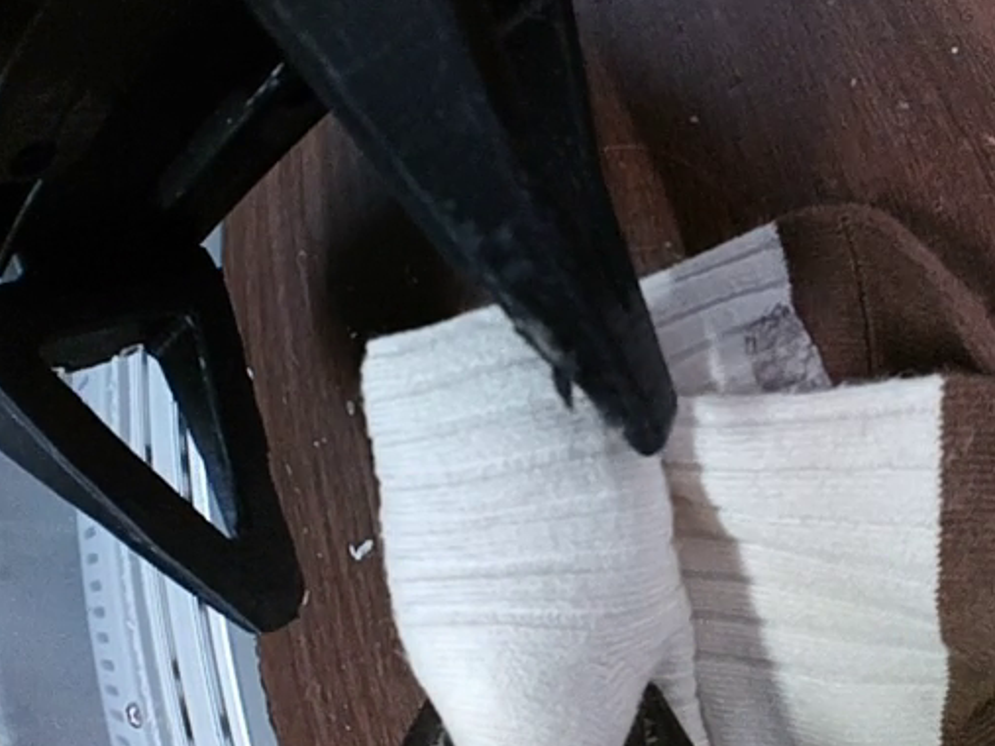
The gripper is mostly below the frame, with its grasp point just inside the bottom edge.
How far to the left or right of where the gripper is pointing is the white fabric at (509, 542)?
5 millimeters left
wrist cam: the white fabric at (509, 542) above or below the jaws' center line, how far
36 millimeters up
